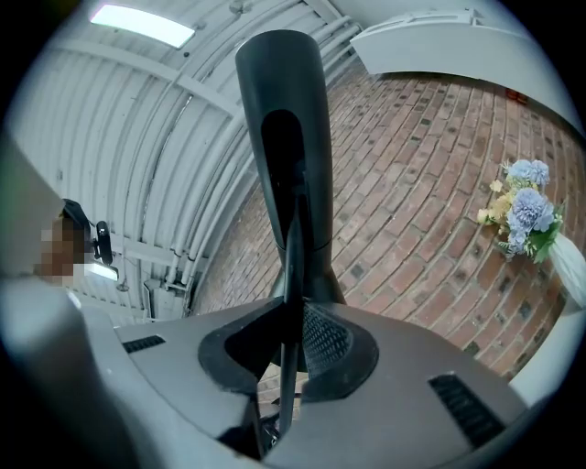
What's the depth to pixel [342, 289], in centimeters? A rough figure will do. 42
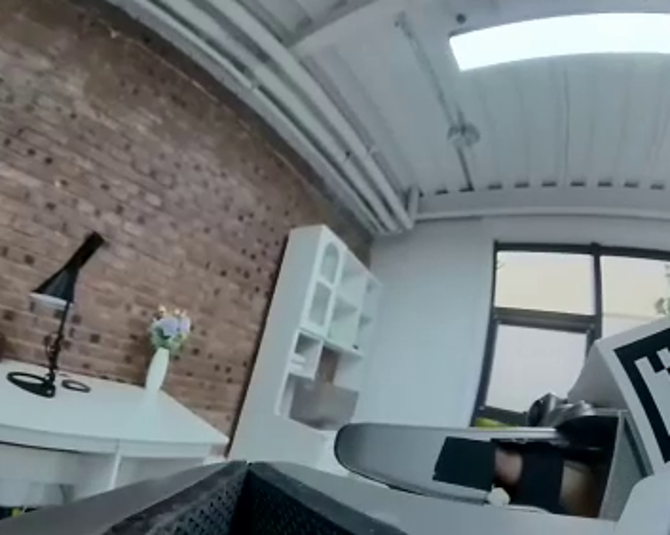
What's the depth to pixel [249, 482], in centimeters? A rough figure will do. 8
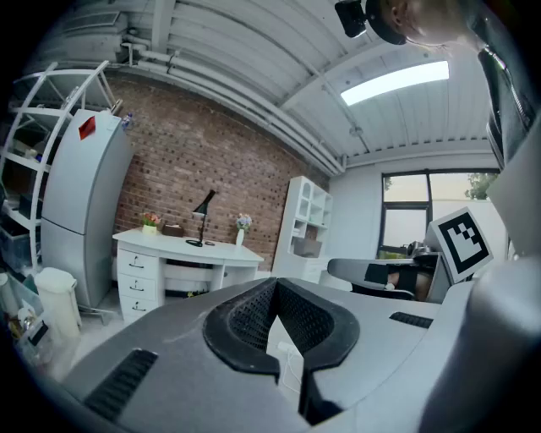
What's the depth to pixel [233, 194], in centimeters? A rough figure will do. 155
